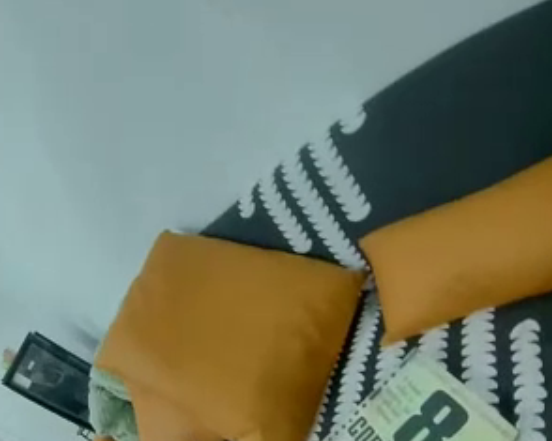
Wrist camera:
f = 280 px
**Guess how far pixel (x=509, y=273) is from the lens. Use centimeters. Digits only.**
28.8

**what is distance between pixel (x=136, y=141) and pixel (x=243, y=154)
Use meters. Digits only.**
0.254

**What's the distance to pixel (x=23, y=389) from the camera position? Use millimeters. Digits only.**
1115

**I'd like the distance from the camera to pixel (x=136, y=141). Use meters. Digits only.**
0.626

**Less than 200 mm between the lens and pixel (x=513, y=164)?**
No.

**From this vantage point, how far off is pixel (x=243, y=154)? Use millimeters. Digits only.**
586

